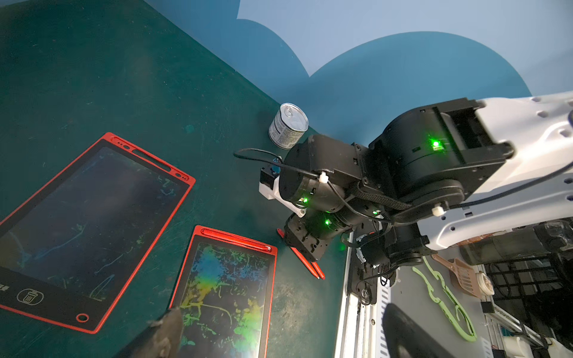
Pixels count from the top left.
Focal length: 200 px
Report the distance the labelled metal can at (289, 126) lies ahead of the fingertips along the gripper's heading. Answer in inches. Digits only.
14.6
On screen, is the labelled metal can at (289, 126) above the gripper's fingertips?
yes
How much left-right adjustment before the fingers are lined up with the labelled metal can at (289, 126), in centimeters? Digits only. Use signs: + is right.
+1.4
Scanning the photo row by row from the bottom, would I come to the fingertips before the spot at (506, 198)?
yes
